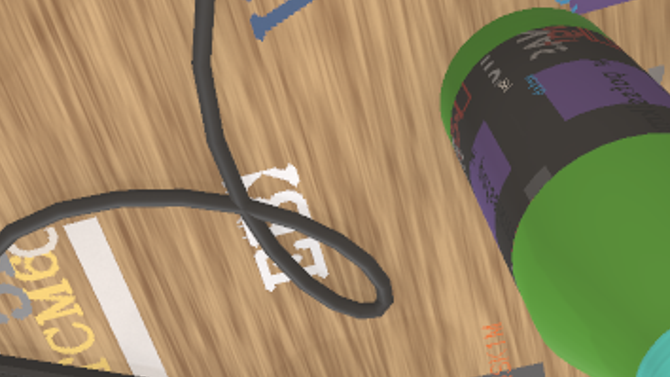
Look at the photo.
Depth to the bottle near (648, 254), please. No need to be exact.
0.15 m.

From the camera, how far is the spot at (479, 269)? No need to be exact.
About 0.28 m from the camera.

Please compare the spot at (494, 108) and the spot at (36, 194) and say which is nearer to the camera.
Closer: the spot at (494, 108)

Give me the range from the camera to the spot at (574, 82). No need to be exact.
Roughly 0.20 m.

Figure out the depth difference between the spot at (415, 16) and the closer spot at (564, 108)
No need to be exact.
Close to 0.05 m.

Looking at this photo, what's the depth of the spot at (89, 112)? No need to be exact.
It's about 0.24 m away.

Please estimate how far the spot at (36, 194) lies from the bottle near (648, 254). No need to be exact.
I'd say 0.17 m.

